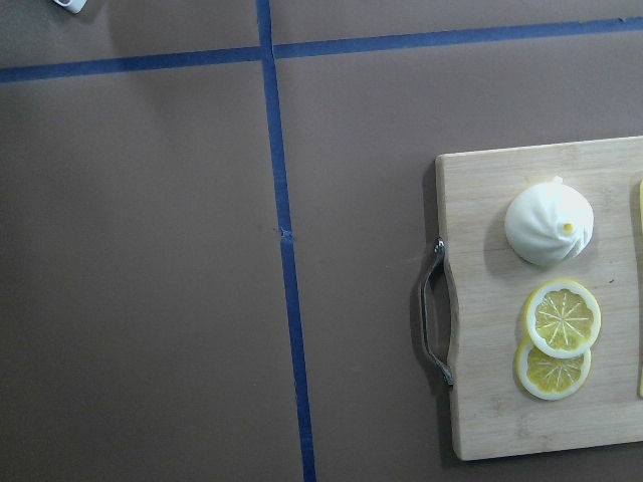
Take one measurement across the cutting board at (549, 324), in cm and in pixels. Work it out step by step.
Real span ≈ 23.4 cm
Opposite edges: (538, 146), (558, 449)
Span in the image = √((558 - 538)² + (449 - 146)²) = 304 px
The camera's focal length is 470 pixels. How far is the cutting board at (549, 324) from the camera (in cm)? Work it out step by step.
Distance from the camera = focal length · real span / span in the image = 470 · 23.4 / 304 = 36.2 cm
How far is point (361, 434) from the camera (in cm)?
37.2
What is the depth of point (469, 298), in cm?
34.9
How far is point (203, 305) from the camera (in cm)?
35.5
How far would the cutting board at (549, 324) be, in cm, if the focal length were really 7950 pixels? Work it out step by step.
Distance from the camera = focal length · real span / span in the image = 7950 · 23.4 / 304 = 611.9 cm
